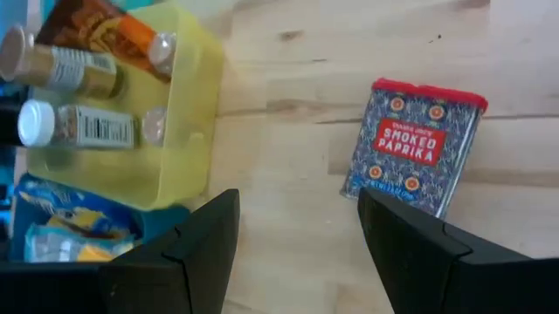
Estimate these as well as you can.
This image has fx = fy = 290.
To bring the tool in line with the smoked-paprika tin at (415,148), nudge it right.
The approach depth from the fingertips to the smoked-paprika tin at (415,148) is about 7 cm.
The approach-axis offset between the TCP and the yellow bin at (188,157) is 16 cm.
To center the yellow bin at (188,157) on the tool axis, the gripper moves 10 cm to the left and 4 cm down.
